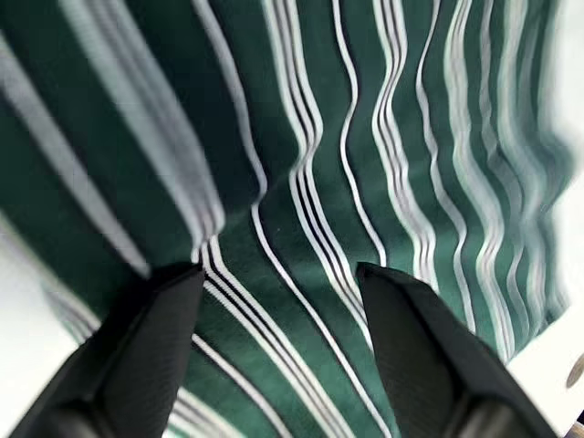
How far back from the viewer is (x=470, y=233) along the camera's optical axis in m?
0.169

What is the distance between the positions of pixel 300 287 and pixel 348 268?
0.083 feet

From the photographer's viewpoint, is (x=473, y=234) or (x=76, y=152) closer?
(x=76, y=152)

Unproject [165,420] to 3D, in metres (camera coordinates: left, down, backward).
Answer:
(0.032, 0.047, -0.072)

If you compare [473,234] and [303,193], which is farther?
[473,234]

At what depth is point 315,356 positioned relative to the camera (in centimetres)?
12.6

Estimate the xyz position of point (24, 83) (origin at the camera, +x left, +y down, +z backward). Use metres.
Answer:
(0.072, -0.043, -0.074)

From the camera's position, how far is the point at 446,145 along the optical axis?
0.507ft

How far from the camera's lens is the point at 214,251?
0.097 m

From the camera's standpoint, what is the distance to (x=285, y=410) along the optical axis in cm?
12.8

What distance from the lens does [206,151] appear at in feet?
0.305

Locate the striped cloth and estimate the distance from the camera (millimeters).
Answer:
(365,137), 121 millimeters

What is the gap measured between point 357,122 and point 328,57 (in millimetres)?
28

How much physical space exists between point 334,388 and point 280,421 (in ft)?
0.095

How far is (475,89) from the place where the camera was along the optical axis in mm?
153

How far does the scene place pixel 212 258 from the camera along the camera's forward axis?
0.098 metres

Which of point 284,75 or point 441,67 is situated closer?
point 284,75

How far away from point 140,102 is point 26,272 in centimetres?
6.0
